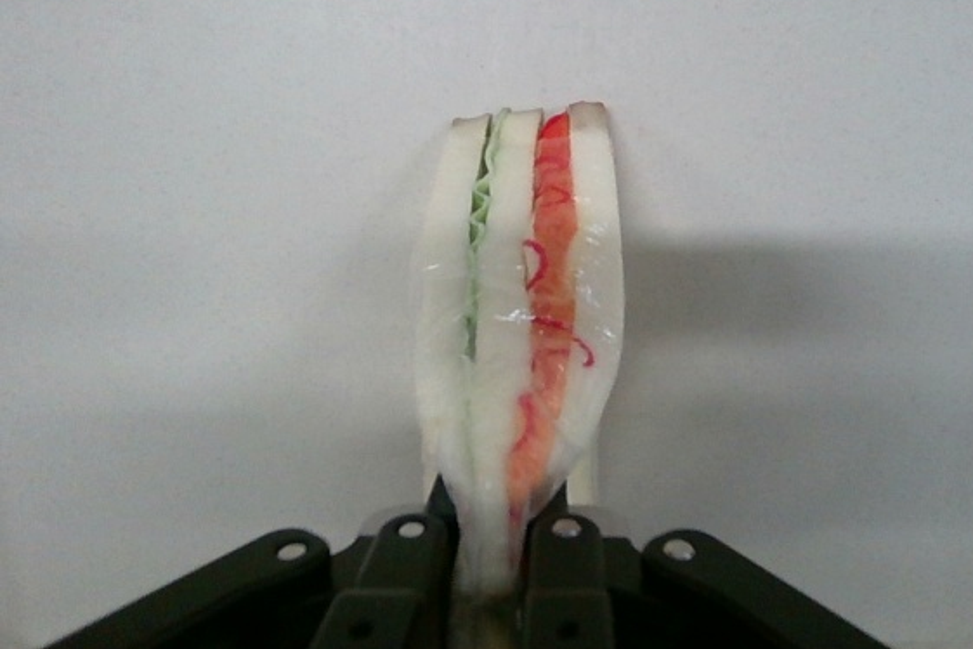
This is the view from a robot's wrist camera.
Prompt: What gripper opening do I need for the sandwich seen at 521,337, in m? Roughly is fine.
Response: It's about 0.04 metres across.

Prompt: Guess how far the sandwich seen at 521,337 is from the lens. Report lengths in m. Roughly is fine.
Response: Looks like 0.15 metres.

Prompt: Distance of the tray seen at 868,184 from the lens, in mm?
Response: Looks like 212 millimetres.

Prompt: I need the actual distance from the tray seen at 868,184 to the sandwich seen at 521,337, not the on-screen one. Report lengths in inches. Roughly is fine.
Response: Estimated: 5 inches.

